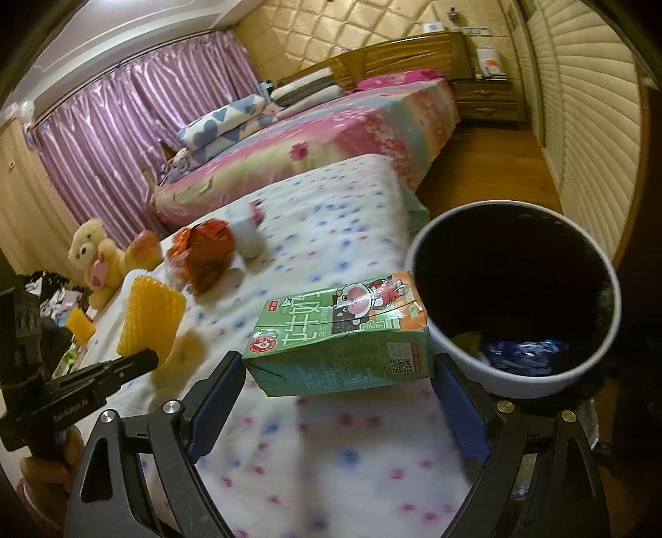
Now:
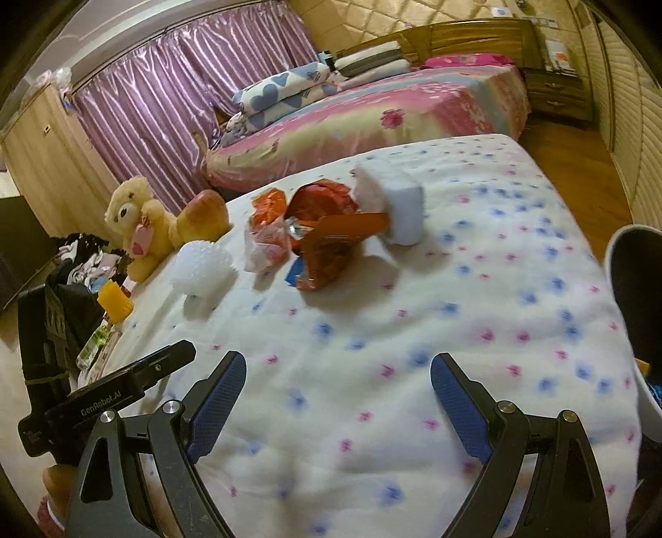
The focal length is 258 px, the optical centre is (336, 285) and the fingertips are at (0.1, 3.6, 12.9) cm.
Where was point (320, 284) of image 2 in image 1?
[201, 289]
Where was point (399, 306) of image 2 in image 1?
[238, 296]
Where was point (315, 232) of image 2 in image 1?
[190, 256]
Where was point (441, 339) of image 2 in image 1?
[253, 310]
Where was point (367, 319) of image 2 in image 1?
[220, 306]
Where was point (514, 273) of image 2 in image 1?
[311, 264]
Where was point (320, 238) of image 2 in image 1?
[198, 260]
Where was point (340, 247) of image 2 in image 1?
[214, 265]
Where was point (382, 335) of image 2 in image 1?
[226, 314]
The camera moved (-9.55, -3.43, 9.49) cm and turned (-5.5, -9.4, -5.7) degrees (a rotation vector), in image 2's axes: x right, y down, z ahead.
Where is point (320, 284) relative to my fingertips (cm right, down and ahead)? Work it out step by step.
Match in image 1: (201, 289)
Lens distortion: too large to triangulate
Estimated depth ~ 19.2 cm
Right of the camera = (x - centre x) * depth / focal length = (320 - 336) * 19.2 / 258 = -1.2 cm
Down from the camera = (y - centre y) * depth / focal length = (284 - 285) * 19.2 / 258 = -0.1 cm
From the fingertips = (right, down, depth) - fingertips = (-1.2, -0.1, 19.2) - (0.1, 3.6, 12.9) = (-1.3, -3.7, 6.3) cm
Is that point where the fingertips would close? no
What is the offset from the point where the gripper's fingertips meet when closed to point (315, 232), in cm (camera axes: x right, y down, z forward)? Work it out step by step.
Match in image 1: (190, 256)
Lens distortion: too large to triangulate
Estimated depth ~ 16.5 cm
Right of the camera = (x - centre x) * depth / focal length = (315 - 336) * 16.5 / 258 = -1.3 cm
Down from the camera = (y - centre y) * depth / focal length = (232 - 285) * 16.5 / 258 = -3.4 cm
From the fingertips = (right, down, depth) - fingertips = (-1.3, -3.4, 16.5) - (0.1, 3.6, 12.9) = (-1.4, -7.0, 3.6) cm
Is that point where the fingertips would close? no
